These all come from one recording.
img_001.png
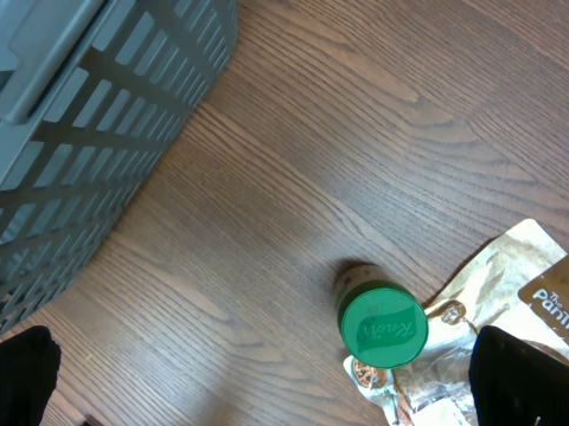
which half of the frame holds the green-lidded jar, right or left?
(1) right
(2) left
1

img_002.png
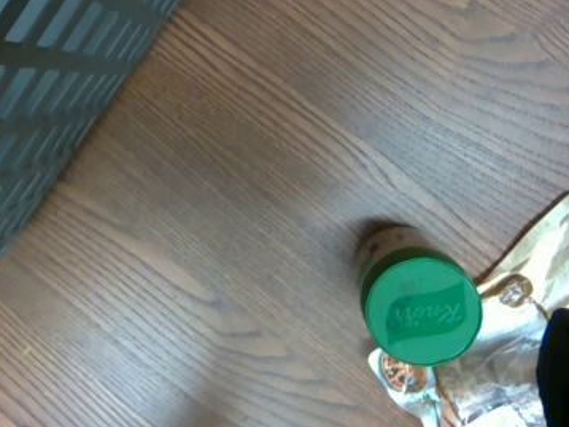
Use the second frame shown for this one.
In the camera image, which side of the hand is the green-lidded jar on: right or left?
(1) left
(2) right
2

